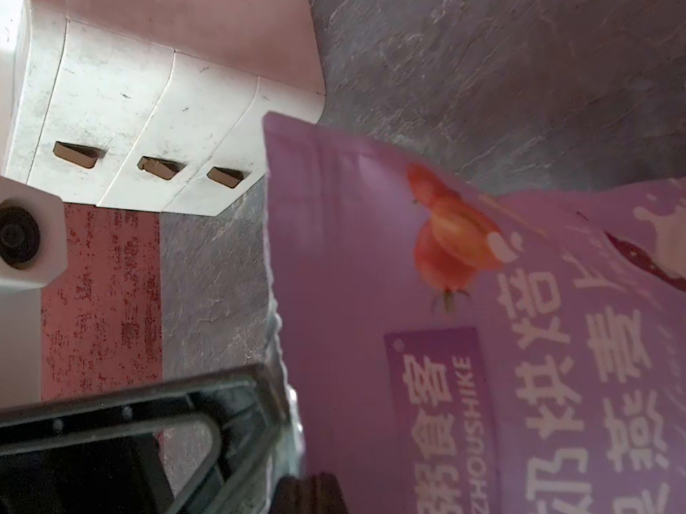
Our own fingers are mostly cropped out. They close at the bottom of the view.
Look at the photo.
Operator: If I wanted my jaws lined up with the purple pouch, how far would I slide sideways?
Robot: right: 4.8 cm
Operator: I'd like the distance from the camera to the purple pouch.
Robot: 11.8 cm
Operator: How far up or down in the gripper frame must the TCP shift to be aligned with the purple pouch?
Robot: up: 1.4 cm
